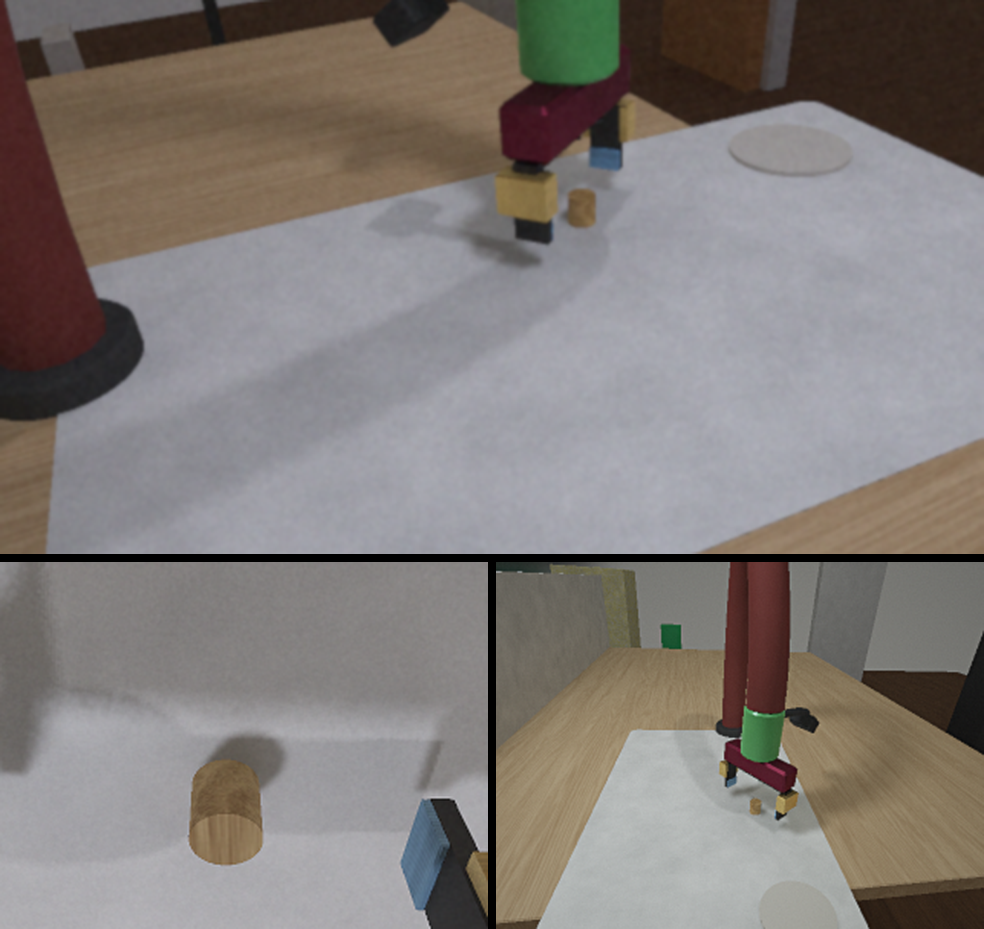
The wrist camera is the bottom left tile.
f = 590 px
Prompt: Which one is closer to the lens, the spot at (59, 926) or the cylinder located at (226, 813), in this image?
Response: the cylinder located at (226, 813)

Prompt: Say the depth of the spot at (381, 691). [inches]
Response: ~6.0 in

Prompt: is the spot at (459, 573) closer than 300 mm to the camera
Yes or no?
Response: yes

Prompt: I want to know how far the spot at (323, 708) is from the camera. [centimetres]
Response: ~15.4 cm

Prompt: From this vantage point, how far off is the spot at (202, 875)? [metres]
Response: ~0.194 m

